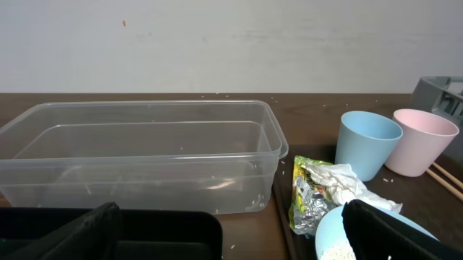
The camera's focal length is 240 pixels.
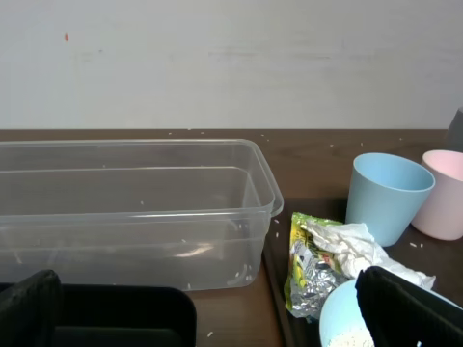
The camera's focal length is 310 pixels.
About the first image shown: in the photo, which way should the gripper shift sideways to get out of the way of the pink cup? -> left
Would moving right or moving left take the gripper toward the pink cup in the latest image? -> right
